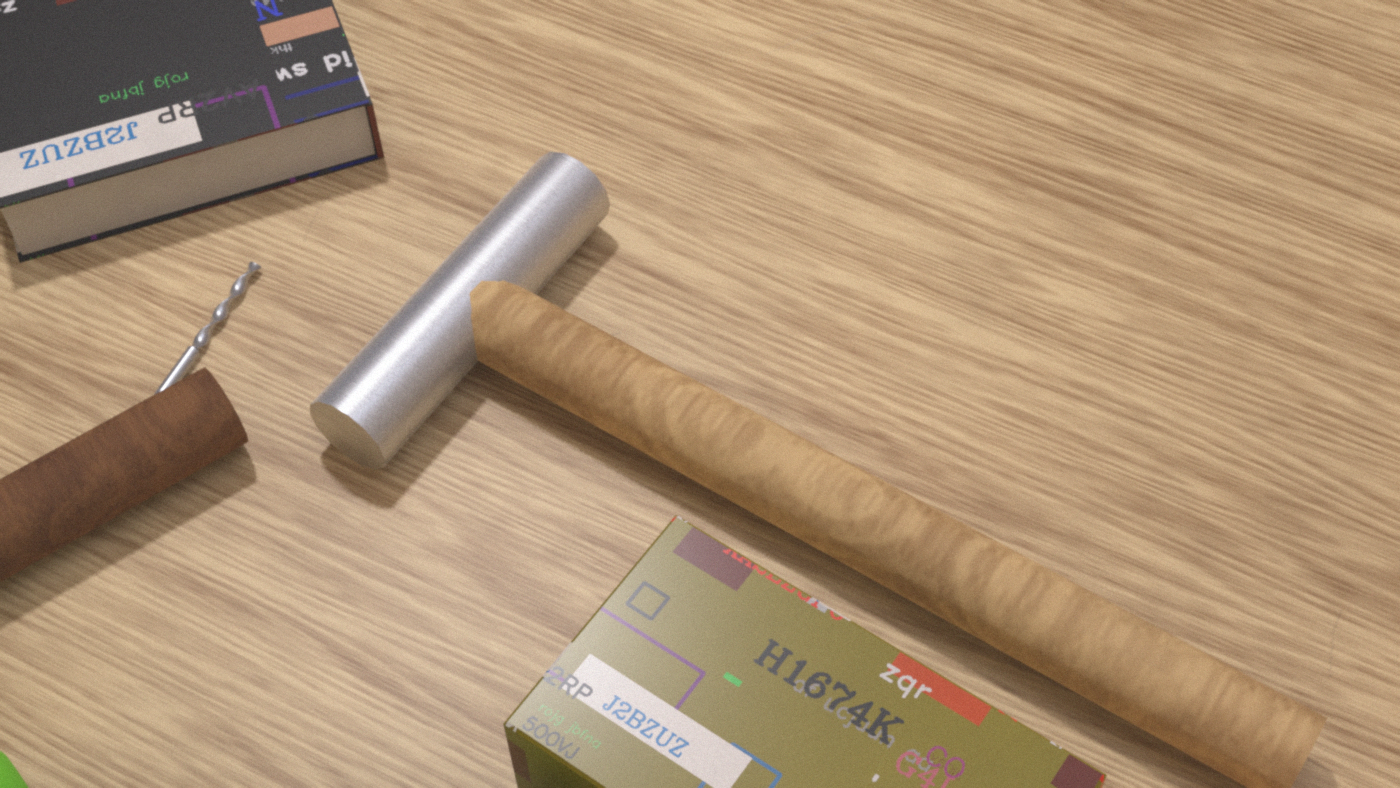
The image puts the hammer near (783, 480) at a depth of 52 cm.
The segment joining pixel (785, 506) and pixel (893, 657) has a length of 9 cm.
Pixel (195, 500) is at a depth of 55 cm.
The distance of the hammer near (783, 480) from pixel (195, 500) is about 17 cm.
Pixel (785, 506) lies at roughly 52 cm from the camera.
